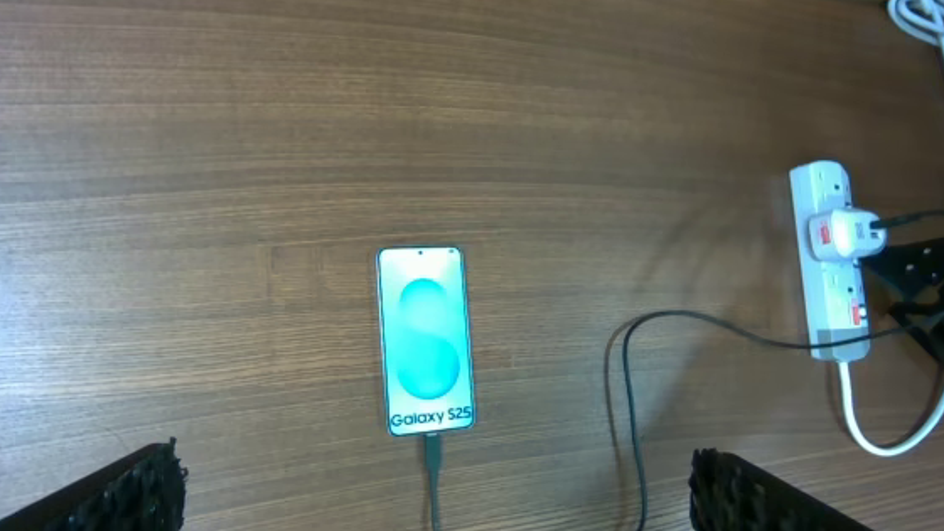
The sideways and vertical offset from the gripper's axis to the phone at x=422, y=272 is 0.020 metres left and 0.112 metres down.
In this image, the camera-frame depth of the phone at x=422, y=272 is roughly 0.436 metres.
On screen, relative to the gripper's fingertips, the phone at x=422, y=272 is higher.
